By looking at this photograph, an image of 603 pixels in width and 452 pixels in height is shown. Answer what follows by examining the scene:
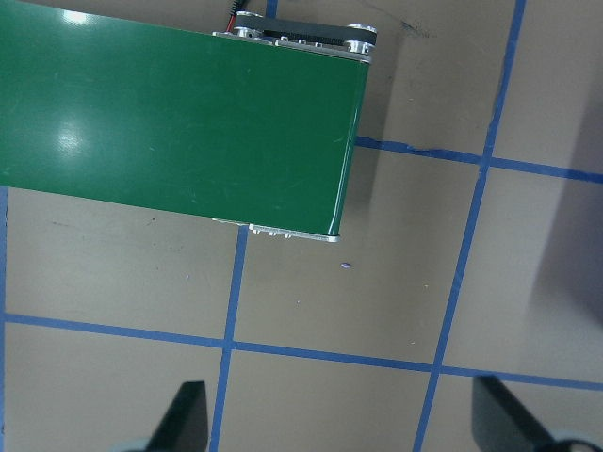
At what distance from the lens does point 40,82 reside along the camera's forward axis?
35.4 cm

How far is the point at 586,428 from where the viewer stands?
20.73 inches

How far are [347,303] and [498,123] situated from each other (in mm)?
246

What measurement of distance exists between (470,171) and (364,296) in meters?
0.17

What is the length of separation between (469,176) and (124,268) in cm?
37.5

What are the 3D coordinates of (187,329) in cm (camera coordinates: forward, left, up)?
(47.7, 12.9, -11.4)

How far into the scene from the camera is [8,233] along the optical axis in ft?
1.47

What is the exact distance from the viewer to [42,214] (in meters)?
0.44

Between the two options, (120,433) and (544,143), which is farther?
(120,433)

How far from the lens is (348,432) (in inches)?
20.18

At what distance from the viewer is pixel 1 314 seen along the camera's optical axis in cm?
46.4

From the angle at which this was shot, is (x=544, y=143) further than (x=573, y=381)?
No

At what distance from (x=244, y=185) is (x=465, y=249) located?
254 mm

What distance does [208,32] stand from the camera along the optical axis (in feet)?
1.36

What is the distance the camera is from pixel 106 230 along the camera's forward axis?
450 mm

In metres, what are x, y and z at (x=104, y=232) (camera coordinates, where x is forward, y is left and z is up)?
(0.451, 0.208, -0.007)

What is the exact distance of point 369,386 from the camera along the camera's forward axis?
501 mm

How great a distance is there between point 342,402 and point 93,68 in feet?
1.39

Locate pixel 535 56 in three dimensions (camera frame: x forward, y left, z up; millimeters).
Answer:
(434, -230, 168)

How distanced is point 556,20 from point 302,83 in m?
0.27
